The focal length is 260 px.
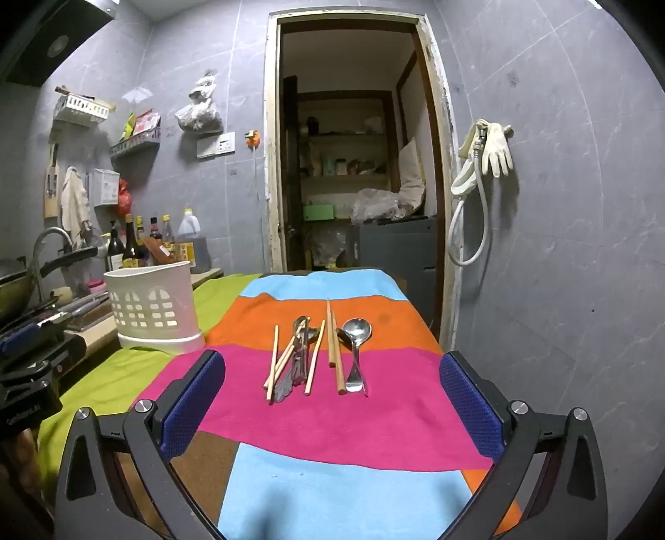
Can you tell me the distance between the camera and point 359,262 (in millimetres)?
1371

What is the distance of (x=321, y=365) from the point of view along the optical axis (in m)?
0.290

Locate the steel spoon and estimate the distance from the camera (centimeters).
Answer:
(358, 337), 34.6 centimeters

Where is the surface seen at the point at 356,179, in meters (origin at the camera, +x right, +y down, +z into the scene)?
(0.237, -0.866, 2.142)

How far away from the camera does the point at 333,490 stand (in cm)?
12.6

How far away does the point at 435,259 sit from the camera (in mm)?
1356

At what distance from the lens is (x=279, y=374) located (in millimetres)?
274

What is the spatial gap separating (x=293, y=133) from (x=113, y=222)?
1335mm

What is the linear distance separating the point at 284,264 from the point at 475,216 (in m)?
0.791

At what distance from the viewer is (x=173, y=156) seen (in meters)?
0.861

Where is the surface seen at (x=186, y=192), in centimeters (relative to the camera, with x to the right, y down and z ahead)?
(-59.6, -35.3, 89.9)

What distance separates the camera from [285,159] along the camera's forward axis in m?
1.055

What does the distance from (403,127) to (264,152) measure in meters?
1.500

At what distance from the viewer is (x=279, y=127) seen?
34.78 inches

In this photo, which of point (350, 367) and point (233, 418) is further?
point (350, 367)

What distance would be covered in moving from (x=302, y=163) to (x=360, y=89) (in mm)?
897

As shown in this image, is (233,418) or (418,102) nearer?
(233,418)

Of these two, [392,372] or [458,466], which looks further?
[392,372]
